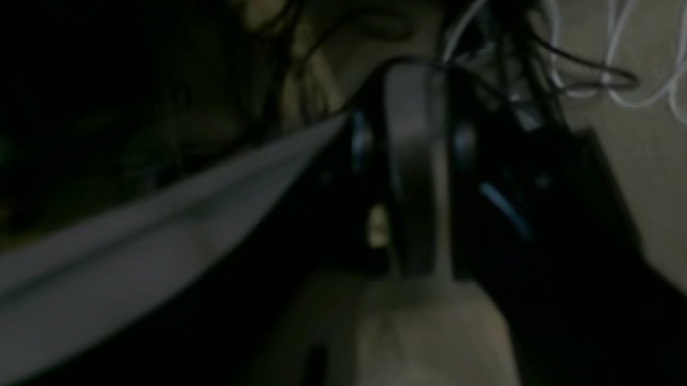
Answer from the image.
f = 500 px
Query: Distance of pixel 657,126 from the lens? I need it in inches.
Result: ~23.7 inches
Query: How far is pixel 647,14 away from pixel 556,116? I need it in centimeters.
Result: ~17.2 centimeters
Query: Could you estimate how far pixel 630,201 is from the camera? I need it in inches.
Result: ~25.9 inches
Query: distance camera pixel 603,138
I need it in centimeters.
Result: ~64.4 centimeters
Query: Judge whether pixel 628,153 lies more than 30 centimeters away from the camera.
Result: yes
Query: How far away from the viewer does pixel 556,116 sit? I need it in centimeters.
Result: ~63.3 centimeters
